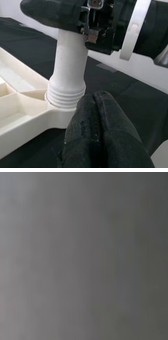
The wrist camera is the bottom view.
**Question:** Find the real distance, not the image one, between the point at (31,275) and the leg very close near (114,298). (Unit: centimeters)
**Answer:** roughly 1.2 cm

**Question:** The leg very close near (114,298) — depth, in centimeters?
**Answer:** It's 4.8 cm away.

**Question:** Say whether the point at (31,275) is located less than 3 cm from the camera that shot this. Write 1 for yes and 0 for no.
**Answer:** 0

